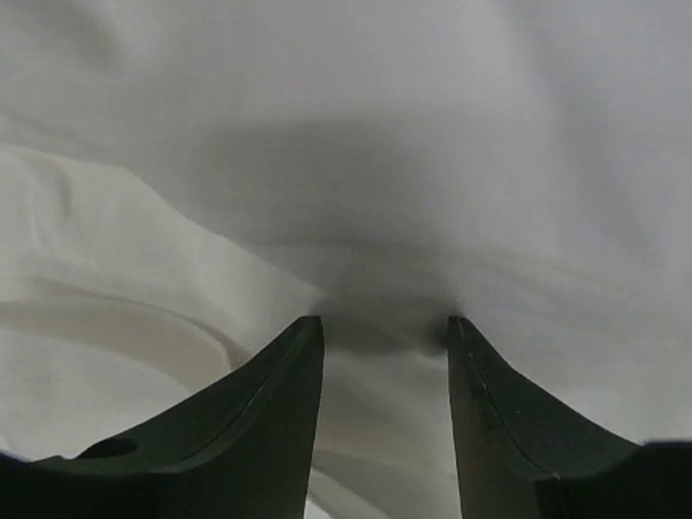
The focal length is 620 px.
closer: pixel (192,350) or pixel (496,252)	Pixel (496,252).
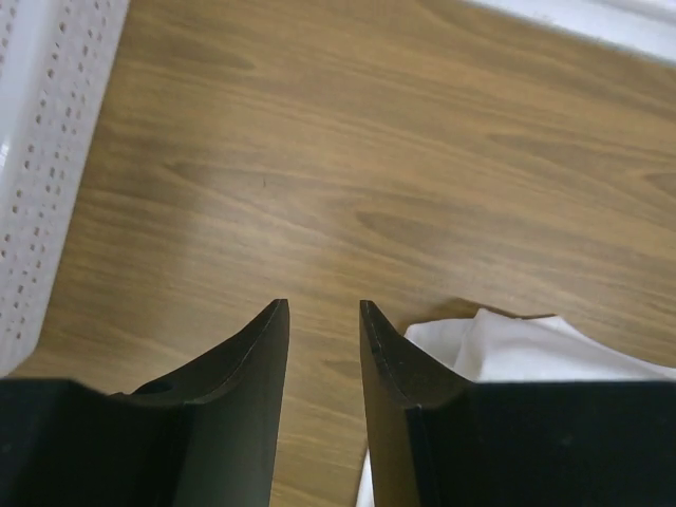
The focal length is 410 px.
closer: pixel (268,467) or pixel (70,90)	Pixel (268,467).
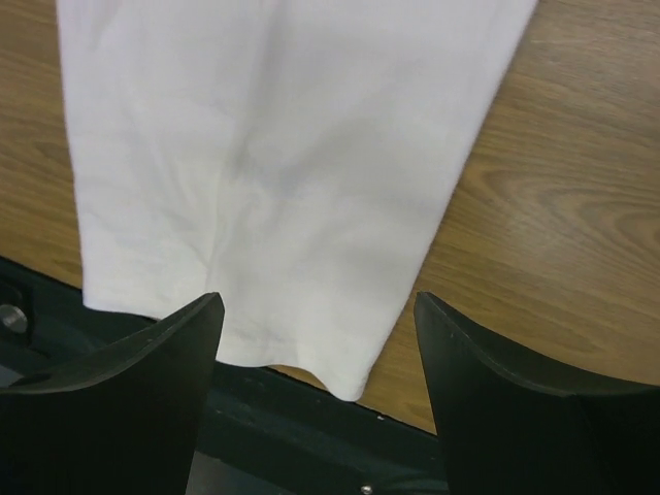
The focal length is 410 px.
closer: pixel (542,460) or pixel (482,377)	Pixel (542,460).
